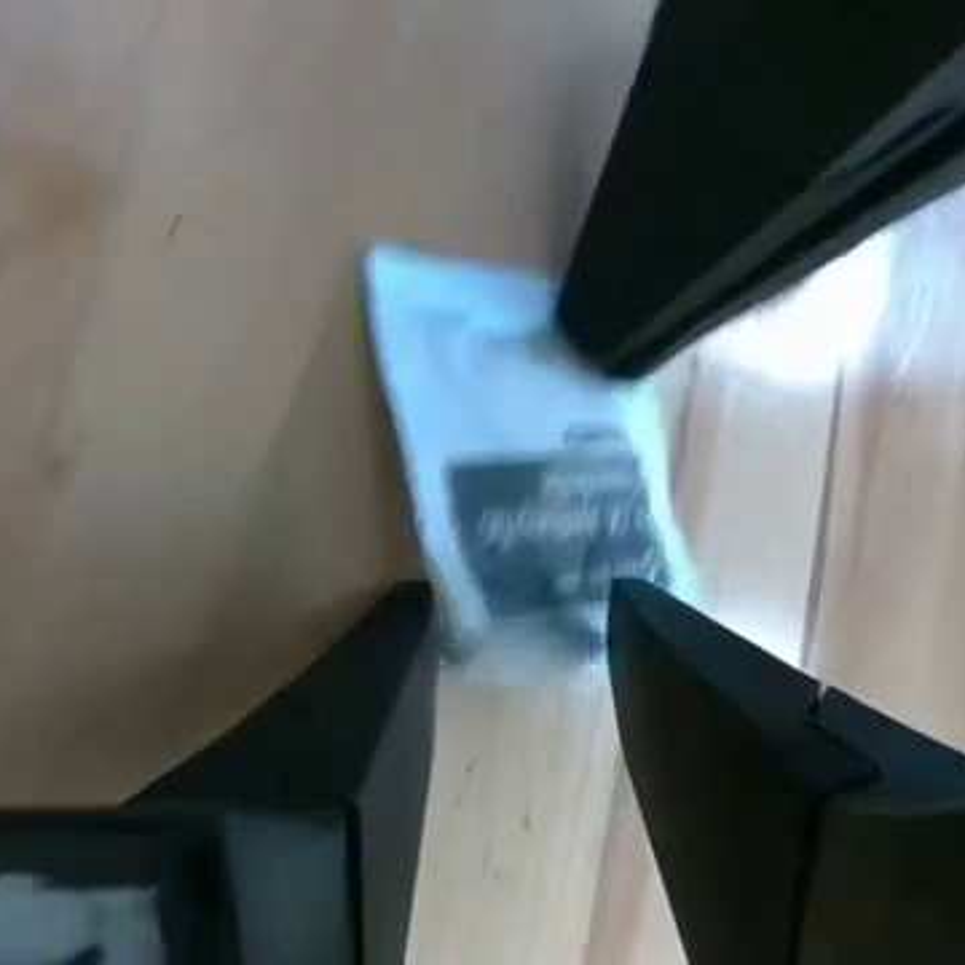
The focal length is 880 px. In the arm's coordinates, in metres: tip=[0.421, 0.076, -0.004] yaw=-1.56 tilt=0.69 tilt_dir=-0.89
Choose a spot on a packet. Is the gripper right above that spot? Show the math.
Packet: at (516, 510)
Spot straight below the gripper: (522, 626)
Offset right in the picture ≈ -0.001 m
Offset up in the picture ≈ 0.015 m
Picture right, in the arm's axes = (cos(yaw), sin(yaw)) = (cos(-1.56), sin(-1.56)) = (0.011, -1.000)
Picture up, in the arm's axes = (-sin(yaw), cos(yaw)) = (1.000, 0.011)
Move = offset right × picture right + offset up × picture up = -0.001 × (0.011, -1.000) + 0.015 × (1.000, 0.011) = (0.015, 0.001) m
Goal = tip + move = (0.421, 0.076) + (0.015, 0.001) = (0.436, 0.077) m
Distance to move = √(0.015² + 0.001²) = 0.015 m
Lined up (within 0.02 m)? 0.015 < 0.02, so yes
